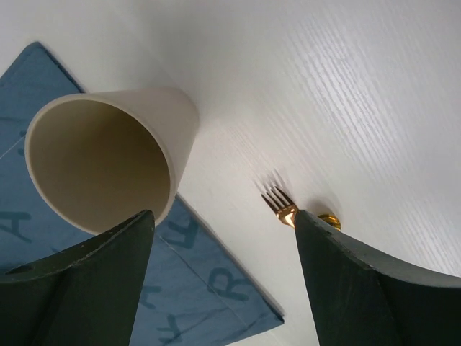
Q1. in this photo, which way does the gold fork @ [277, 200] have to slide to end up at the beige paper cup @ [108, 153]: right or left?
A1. Left.

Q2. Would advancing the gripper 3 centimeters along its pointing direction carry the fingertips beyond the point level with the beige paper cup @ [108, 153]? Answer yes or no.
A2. No.

